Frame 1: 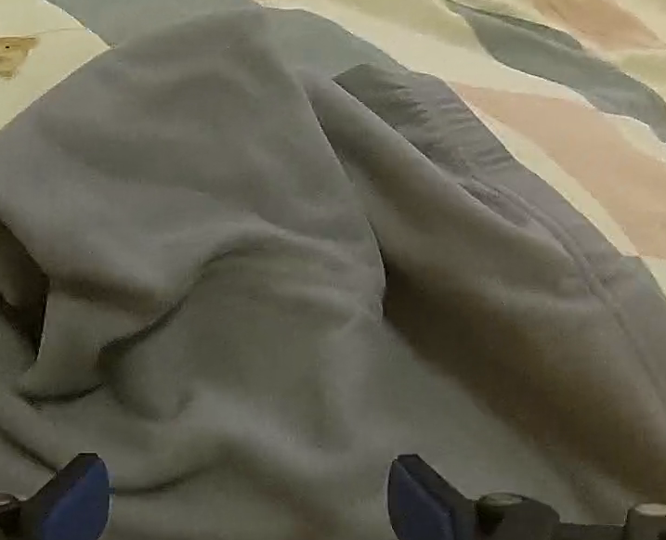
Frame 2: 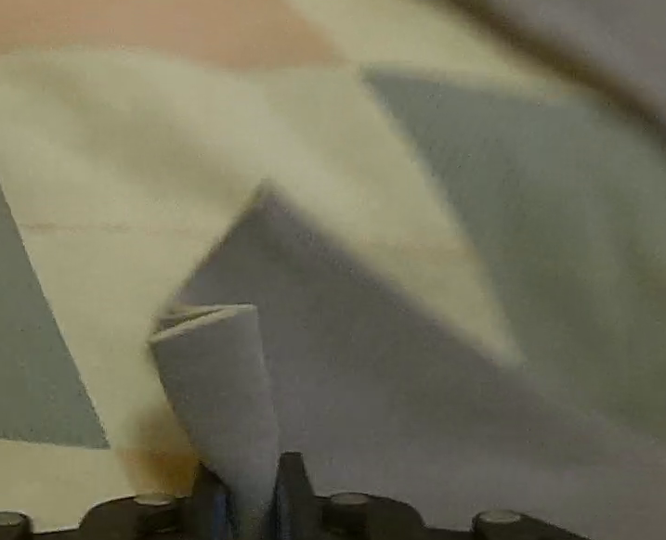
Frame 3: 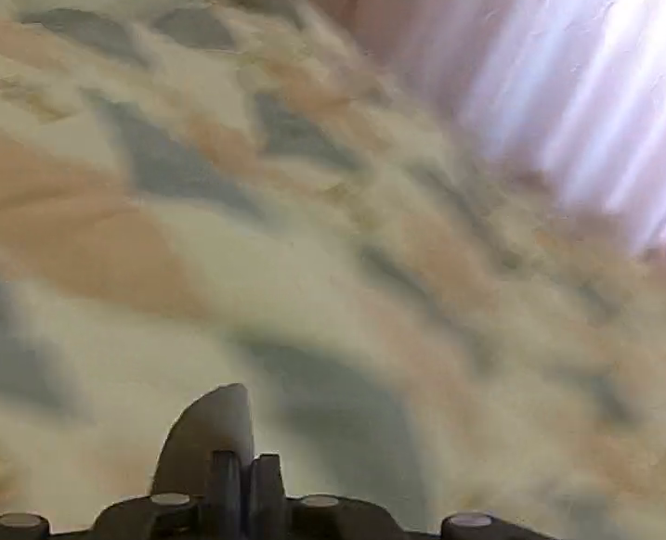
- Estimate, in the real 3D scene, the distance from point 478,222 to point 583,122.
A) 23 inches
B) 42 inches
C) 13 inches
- B
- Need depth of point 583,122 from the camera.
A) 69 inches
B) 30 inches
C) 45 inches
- A
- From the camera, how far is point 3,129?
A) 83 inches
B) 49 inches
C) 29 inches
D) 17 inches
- D
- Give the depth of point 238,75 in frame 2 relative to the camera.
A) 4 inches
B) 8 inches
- B
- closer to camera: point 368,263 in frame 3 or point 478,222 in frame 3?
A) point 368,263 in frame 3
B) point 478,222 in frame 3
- A
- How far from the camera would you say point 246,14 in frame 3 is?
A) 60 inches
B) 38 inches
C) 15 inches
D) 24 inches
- B
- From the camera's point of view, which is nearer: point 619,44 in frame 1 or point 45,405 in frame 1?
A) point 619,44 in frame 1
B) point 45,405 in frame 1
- B
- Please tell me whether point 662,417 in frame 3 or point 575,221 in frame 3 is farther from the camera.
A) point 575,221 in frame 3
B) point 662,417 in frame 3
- A
